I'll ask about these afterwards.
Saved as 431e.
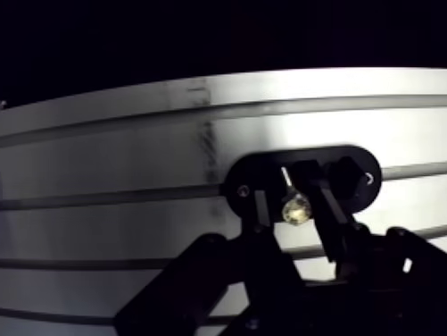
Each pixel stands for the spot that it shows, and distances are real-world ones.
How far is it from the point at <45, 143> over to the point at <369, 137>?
9.0in.

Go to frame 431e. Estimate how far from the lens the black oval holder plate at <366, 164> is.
8.3in.

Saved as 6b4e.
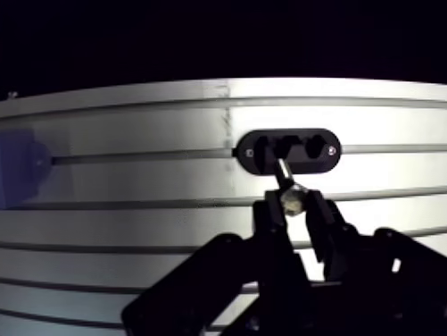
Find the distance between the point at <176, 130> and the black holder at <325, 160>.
5.9in.

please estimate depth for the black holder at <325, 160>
12.7in.

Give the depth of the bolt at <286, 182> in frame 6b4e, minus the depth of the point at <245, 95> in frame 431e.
-1.2in.

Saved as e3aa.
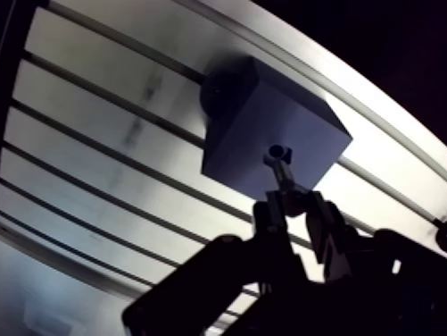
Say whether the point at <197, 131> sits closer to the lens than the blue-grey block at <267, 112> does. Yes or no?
No.

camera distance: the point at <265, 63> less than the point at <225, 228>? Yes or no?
Yes.

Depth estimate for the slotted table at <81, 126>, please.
11.3in.

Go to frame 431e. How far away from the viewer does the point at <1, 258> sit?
9.4in.

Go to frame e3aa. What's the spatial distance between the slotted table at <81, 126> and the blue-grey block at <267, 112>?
6.9in.

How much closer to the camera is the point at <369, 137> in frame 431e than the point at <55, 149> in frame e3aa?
3.3in.

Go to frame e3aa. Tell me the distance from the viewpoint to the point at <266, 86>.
7.8in.

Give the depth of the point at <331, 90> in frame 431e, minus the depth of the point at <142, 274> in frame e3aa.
-6.8in.

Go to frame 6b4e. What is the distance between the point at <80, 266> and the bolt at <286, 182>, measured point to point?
11.1in.

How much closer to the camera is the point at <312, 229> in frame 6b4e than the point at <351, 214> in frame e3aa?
7.0in.

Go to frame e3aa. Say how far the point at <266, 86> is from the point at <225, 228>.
7.3in.

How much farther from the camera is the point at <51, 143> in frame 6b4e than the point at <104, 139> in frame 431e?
4.6in.

